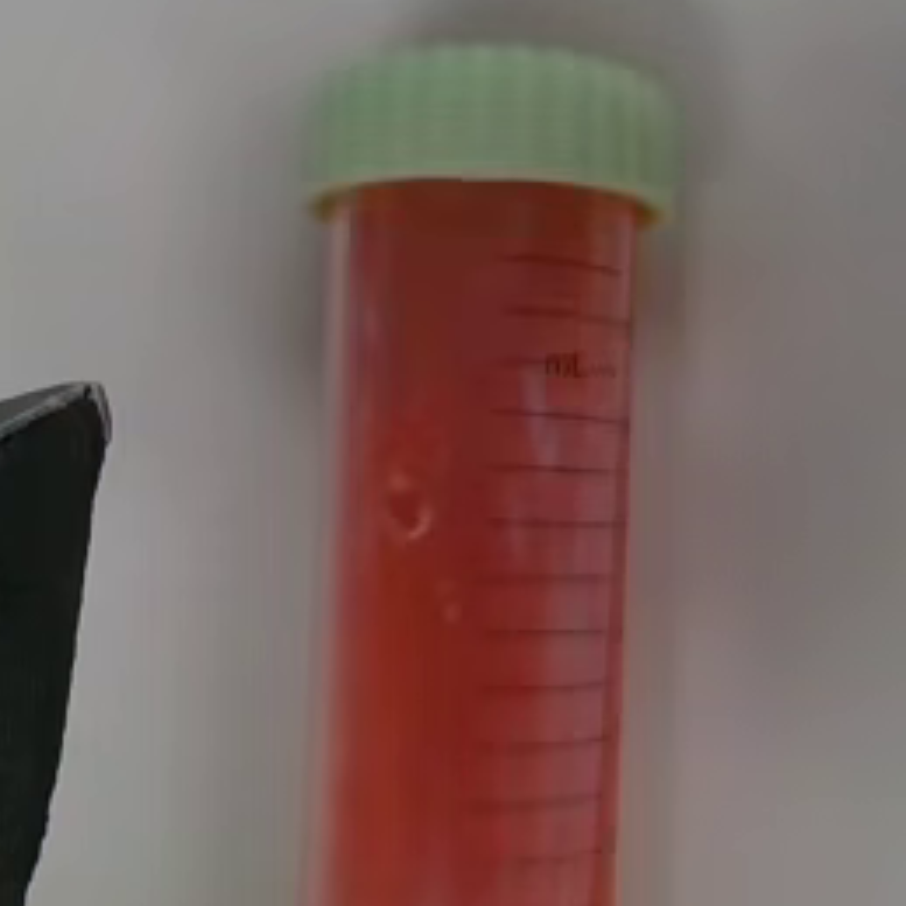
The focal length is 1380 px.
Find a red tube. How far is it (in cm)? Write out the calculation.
Position in the image: (480, 596)
Endpoints: (337, 528), (627, 528)
Span in pixels = 627 - 337 = 290 px
Physical span ~ 2.7 cm
Distance from the camera = focal length * physical span / span in pixels = 1380 * 2.7 / 290 = 12.8 cm
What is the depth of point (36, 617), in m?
0.087
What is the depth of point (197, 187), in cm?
15.1
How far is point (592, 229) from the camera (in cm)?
12.7
